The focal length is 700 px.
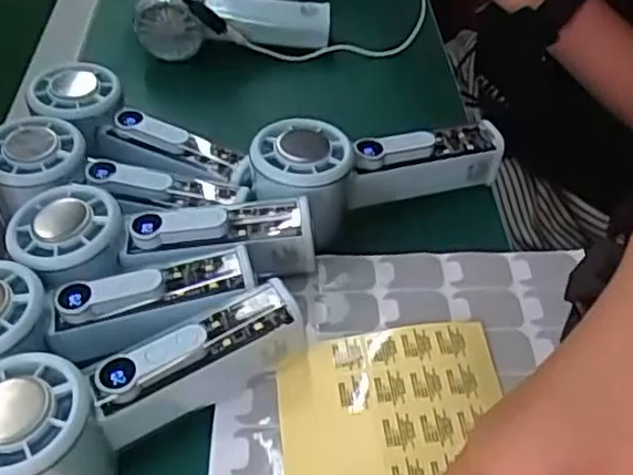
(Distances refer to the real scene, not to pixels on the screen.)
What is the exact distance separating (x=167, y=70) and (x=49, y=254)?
263 mm

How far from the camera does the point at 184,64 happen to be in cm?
56.3

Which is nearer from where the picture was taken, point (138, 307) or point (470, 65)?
point (138, 307)

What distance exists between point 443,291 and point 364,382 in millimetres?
75

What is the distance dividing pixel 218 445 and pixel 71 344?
8.5cm

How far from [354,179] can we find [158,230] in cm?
11.8

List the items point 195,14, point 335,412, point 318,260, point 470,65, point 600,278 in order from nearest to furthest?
point 600,278
point 335,412
point 318,260
point 195,14
point 470,65

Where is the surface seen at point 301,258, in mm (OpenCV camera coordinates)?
(-8, 11, 371)

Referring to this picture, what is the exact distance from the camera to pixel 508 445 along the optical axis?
21.8 cm

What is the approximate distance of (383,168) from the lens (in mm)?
411

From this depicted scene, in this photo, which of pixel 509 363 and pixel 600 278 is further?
pixel 509 363

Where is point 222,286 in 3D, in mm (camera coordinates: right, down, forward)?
(-45, 24, 339)

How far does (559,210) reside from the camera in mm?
683

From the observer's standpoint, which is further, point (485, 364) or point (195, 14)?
point (195, 14)

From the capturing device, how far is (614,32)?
50.8 cm

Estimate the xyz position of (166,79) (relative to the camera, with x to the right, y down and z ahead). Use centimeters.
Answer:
(-12.3, -12.9, 57.4)

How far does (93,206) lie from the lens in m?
0.363

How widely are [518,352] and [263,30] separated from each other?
1.063ft

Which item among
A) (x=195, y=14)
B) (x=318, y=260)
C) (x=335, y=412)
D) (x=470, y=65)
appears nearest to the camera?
(x=335, y=412)

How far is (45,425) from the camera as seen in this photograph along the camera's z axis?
0.276 m

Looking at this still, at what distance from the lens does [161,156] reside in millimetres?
426

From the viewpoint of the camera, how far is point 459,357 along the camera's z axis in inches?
13.41

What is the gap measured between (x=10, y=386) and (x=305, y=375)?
0.133 m
